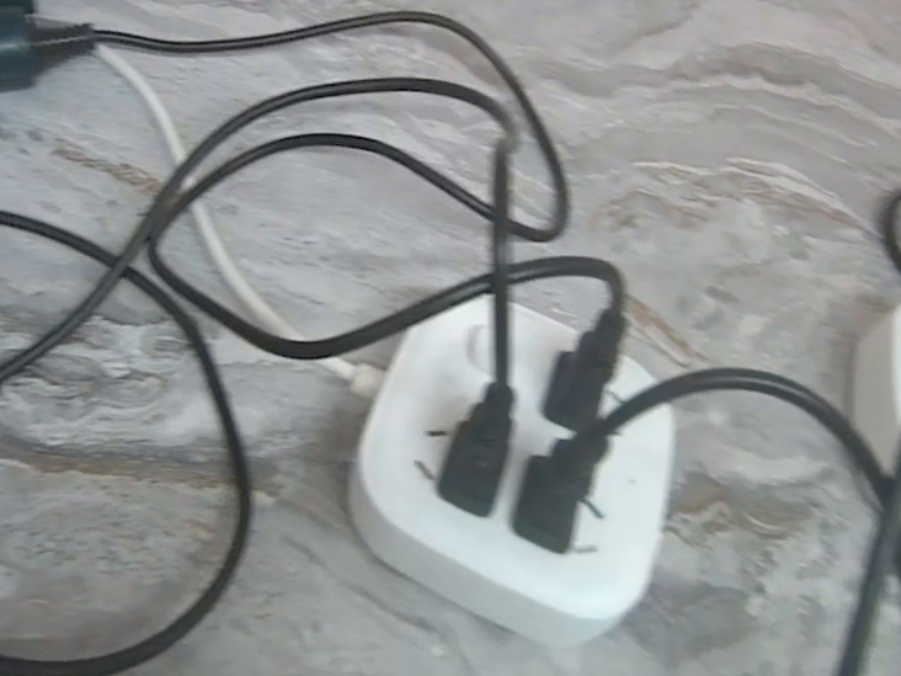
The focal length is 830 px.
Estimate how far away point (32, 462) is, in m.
0.267
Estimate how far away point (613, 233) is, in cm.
37.0
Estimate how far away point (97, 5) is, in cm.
40.5
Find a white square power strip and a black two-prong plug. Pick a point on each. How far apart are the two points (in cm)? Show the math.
White square power strip: at (554, 595), depth ~ 23.6 cm
Black two-prong plug: at (554, 486), depth ~ 24.2 cm
Difference in the image plane ~ 2.8 cm
Depth difference = 24.2 - 23.6 = 0.6 cm
Distance = sqrt(difference in the image plane**2 + depth difference**2) = sqrt(2.8**2 + 0.6**2) = 2.9 cm
